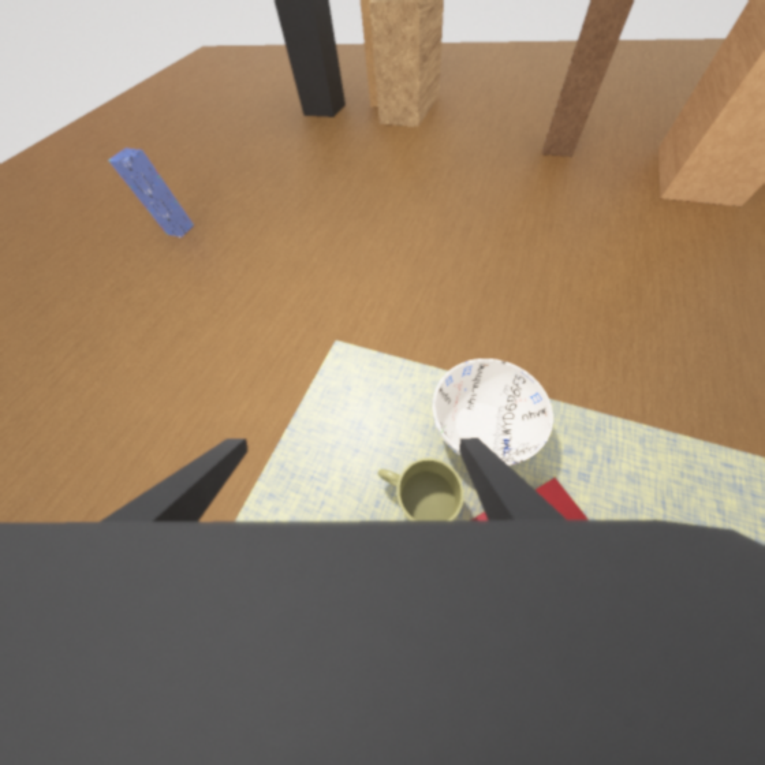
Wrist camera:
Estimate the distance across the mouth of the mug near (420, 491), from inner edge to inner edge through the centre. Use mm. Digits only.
71

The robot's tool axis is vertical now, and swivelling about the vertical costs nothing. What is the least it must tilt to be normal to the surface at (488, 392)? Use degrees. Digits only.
47

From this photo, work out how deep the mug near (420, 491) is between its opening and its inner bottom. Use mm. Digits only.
62

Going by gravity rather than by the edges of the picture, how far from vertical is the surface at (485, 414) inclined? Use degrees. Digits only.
90

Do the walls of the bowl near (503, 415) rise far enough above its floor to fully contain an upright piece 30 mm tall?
Yes.

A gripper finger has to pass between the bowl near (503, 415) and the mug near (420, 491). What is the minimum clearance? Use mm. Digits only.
20

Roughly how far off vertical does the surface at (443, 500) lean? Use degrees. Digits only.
90

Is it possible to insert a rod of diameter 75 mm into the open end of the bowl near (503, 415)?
Yes.

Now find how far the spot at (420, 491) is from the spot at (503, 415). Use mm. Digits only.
166

